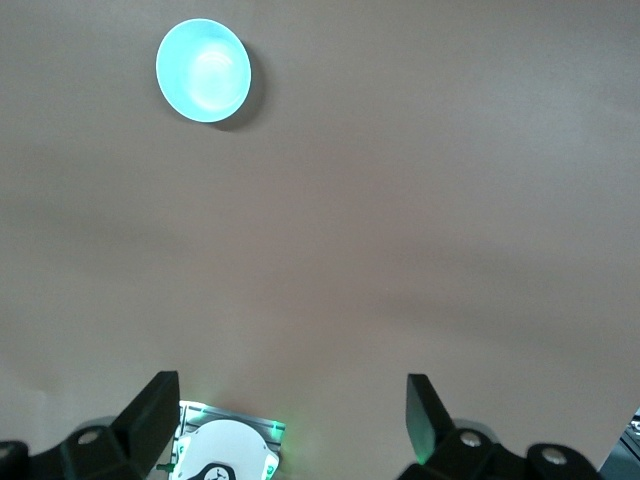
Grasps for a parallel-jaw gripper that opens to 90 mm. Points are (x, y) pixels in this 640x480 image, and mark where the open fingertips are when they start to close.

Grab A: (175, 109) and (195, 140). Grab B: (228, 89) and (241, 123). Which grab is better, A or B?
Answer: B

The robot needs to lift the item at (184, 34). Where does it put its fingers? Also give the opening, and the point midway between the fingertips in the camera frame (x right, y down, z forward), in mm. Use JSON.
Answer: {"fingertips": [[216, 51], [223, 18]], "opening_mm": 40, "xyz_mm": [-133, -267, 496]}

